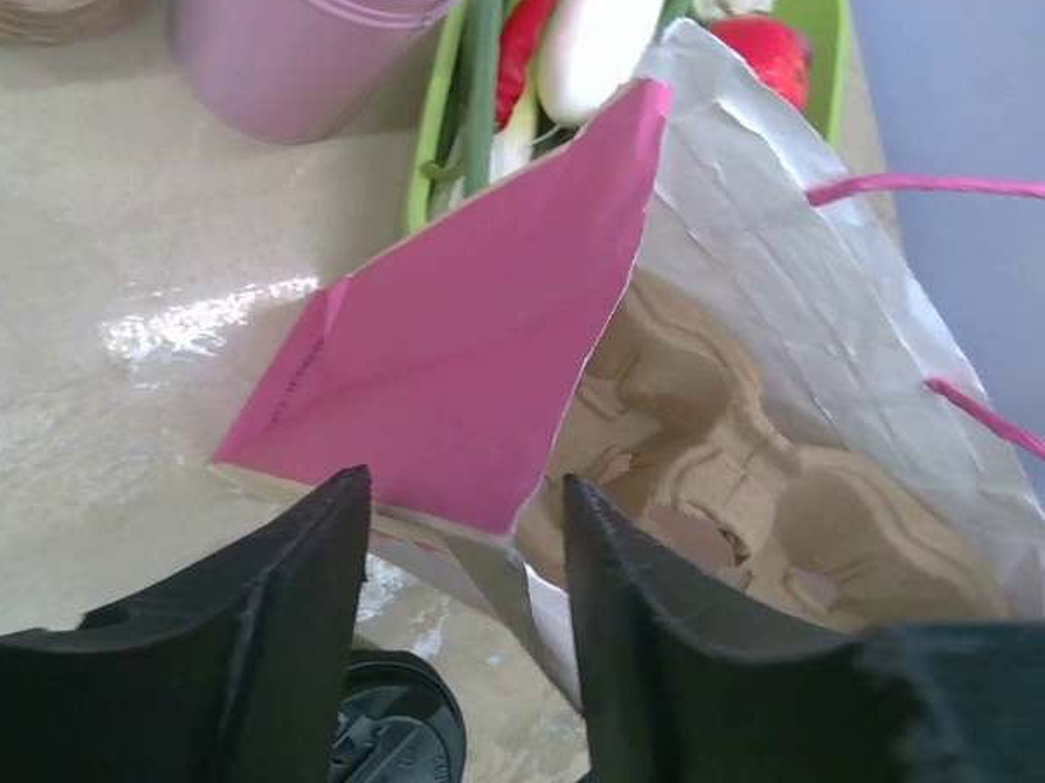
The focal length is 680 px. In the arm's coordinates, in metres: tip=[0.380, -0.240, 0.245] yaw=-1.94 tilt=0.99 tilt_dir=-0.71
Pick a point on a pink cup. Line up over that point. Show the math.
Pink cup: at (285, 38)
Spot straight below the gripper: (458, 482)
Error right in the image ≈ -0.020 m
Error up in the image ≈ 0.160 m
Image right, in the arm's axes = (cos(yaw), sin(yaw)) = (cos(-1.94), sin(-1.94)) = (-0.361, -0.933)
Image up, in the arm's axes = (-sin(yaw), cos(yaw)) = (0.933, -0.361)
Move = error right · image right + error up · image up = -0.020 · (-0.361, -0.933) + 0.160 · (0.933, -0.361) = (0.157, -0.039) m
Target = tip + move = (0.380, -0.240) + (0.157, -0.039) = (0.537, -0.279) m
Length of the move = √(0.157² + (-0.039)²) = 0.162 m
Lined up before moving (within 0.02 m)? 0.162 ≥ 0.02, so no
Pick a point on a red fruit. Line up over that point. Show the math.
Red fruit: at (773, 47)
Spot straight below the gripper: (458, 482)
Error right in the image ≈ 0.245 m
Error up in the image ≈ 0.226 m
Image right, in the arm's axes = (cos(yaw), sin(yaw)) = (cos(-1.94), sin(-1.94)) = (-0.361, -0.933)
Image up, in the arm's axes = (-sin(yaw), cos(yaw)) = (0.933, -0.361)
Move = error right · image right + error up · image up = 0.245 · (-0.361, -0.933) + 0.226 · (0.933, -0.361) = (0.122, -0.310) m
Target = tip + move = (0.380, -0.240) + (0.122, -0.310) = (0.502, -0.550) m
Length of the move = √(0.122² + (-0.310)²) = 0.333 m
Lined up before moving (within 0.02 m)? 0.333 ≥ 0.02, so no
